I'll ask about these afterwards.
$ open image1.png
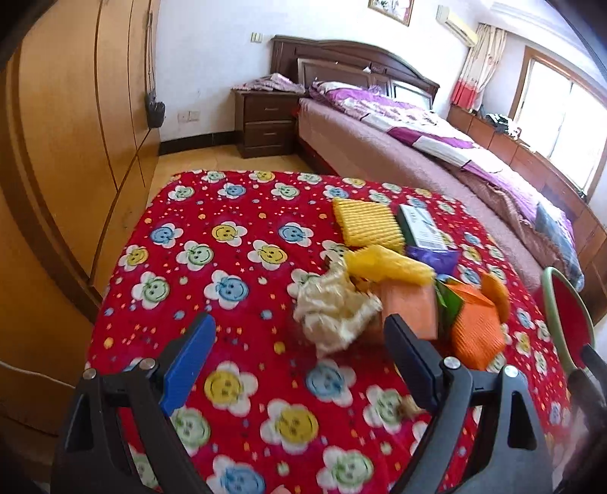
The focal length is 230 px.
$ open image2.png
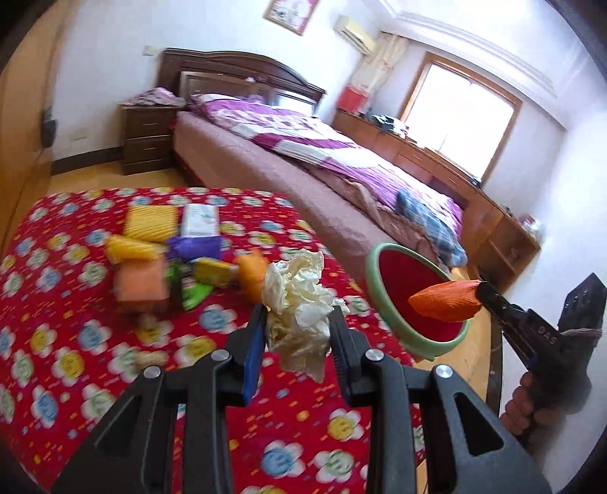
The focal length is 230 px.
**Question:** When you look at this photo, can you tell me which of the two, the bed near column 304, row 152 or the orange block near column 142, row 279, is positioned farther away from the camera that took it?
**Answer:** The bed.

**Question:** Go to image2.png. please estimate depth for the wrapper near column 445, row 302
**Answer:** 204 mm.

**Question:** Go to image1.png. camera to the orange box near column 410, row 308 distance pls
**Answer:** 148 mm.

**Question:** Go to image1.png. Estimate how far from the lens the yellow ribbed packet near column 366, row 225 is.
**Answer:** 258 mm.

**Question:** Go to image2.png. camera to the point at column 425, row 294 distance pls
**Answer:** 227 mm.

